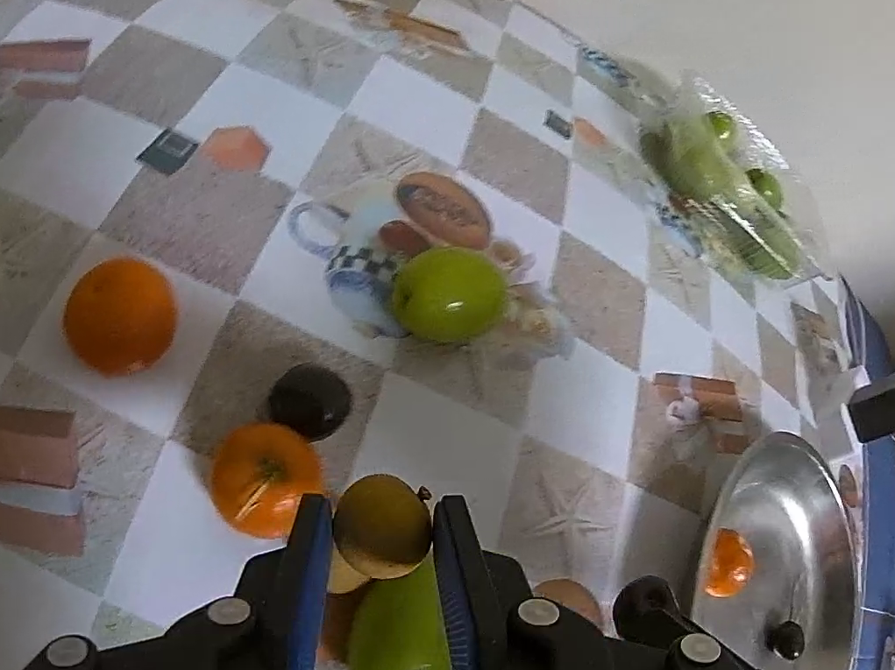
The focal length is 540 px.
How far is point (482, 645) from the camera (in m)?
0.073
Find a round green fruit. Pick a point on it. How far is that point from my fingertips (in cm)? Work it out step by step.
Where the fingertips would meet: pixel (375, 508), depth ≈ 13.1 cm
Round green fruit: pixel (451, 294), depth ≈ 19.8 cm
Ahead = object depth − fingertip depth = 19.8 − 13.1 = 6.7 cm
Right of the fingertips ≈ 2.8 cm
Down from the fingertips ≈ -6.2 cm
Distance = √(ahead² + right² + down²) = √(6.7² + 2.8² + (-6.2)²) = 9.5 cm
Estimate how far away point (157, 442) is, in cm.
17.4
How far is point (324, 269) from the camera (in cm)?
21.9
